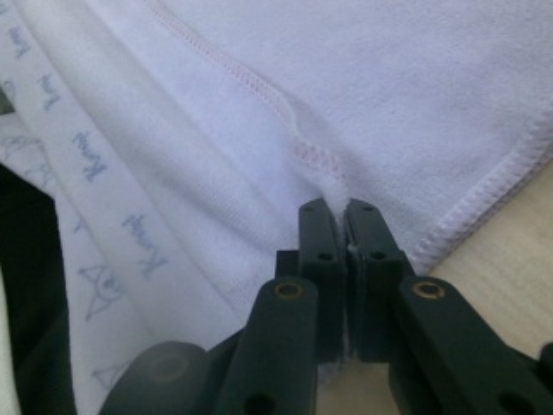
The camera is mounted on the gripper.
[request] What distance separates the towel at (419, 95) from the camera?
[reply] approx. 0.114 m
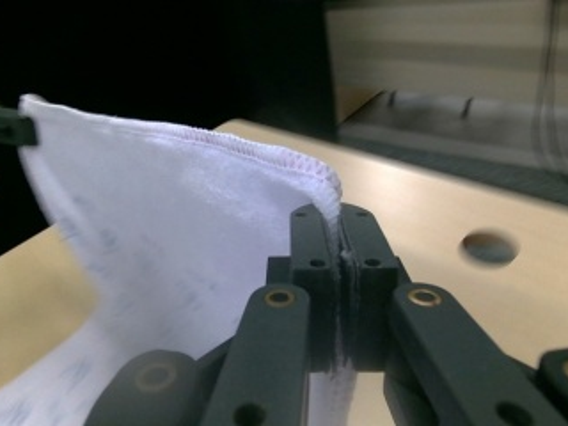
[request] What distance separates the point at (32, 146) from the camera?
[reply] approx. 0.301 m
